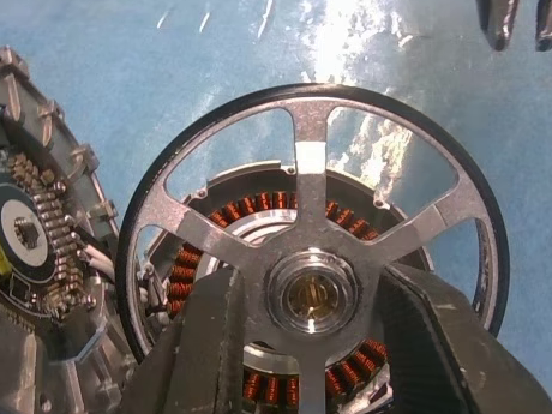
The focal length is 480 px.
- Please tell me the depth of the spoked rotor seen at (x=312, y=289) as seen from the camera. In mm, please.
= 95
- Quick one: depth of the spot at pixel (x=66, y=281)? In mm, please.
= 112
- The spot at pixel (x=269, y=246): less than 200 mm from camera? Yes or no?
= Yes.
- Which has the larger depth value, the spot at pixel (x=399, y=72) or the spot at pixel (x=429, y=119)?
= spot at pixel (x=399, y=72)
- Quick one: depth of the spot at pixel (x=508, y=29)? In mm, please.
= 134
